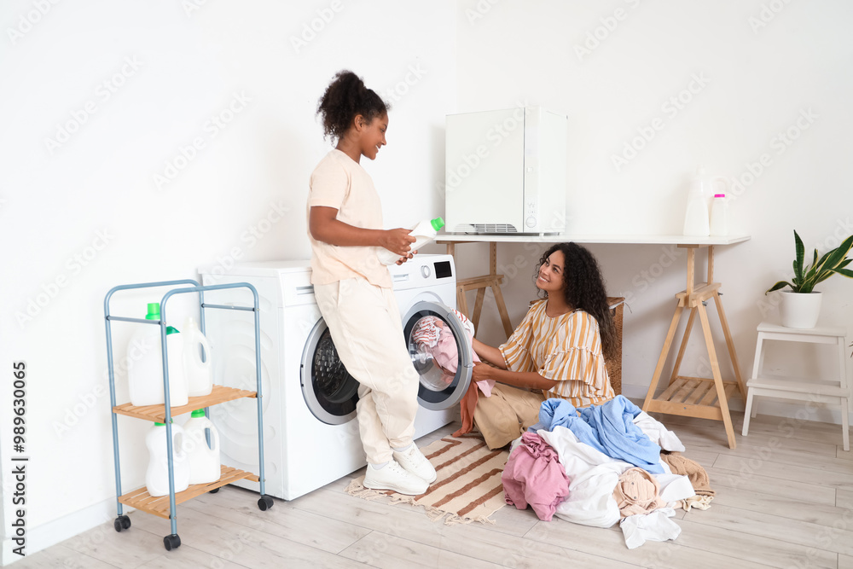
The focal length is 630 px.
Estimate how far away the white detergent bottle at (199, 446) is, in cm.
194.7
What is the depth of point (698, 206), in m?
2.990
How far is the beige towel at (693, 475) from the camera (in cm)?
216.8
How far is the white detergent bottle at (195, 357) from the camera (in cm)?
194.2
